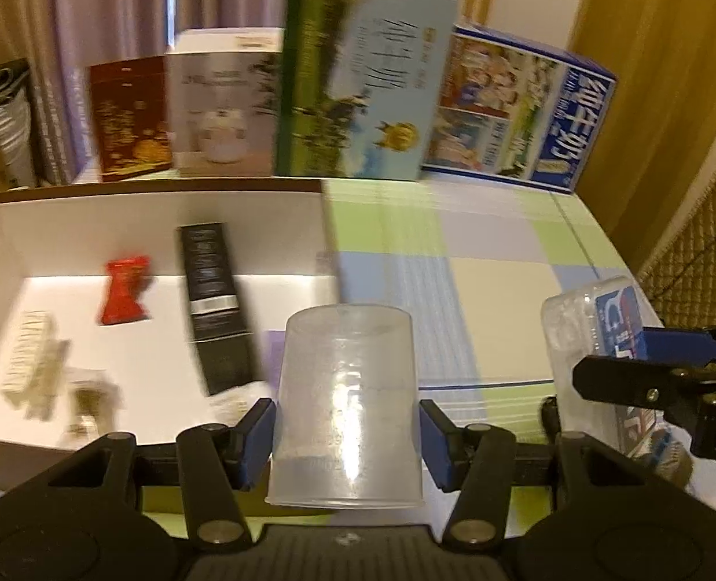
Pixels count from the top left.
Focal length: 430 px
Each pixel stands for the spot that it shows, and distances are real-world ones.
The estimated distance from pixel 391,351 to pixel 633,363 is 9.4cm.
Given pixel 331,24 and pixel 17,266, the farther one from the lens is pixel 331,24.
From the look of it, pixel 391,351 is 14.6cm from the camera.
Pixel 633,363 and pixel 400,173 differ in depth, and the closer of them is pixel 633,363.
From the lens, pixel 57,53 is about 103.9cm away.
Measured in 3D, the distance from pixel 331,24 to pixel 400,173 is 23.8cm.
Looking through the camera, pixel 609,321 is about 16.6cm away.
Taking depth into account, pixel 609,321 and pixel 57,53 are 165.4cm apart.
